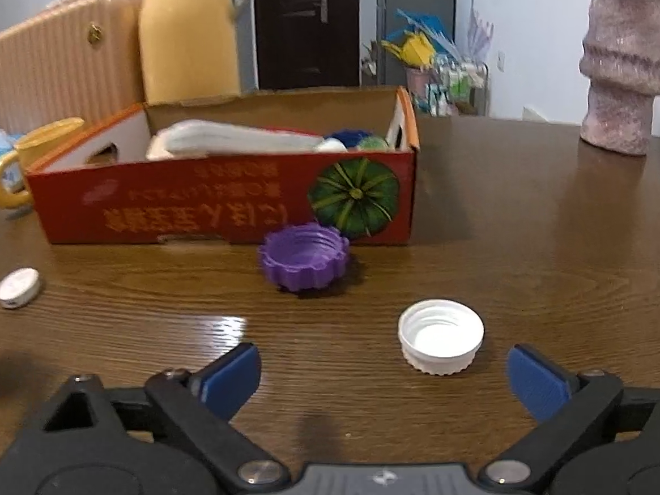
Prompt: Is the white cap at (440, 335) or the pink vase at (626, 61) bigger in real life?
Response: pink vase

Prompt: Is the white cap at (440, 335) on the right-hand or left-hand side of the pink vase at (626, 61) in this picture?
Response: left

Prompt: To be at the white cap at (440, 335), must the pink vase at (626, 61) go farther from the camera or closer to it?
Response: closer

